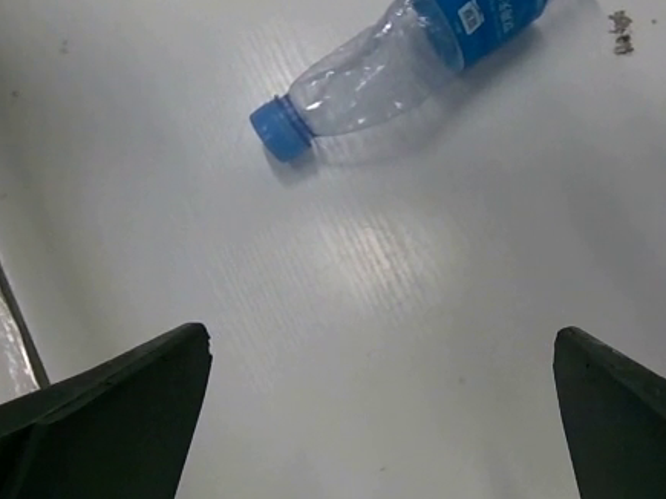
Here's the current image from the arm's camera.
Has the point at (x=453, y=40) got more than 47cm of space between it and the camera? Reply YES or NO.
NO

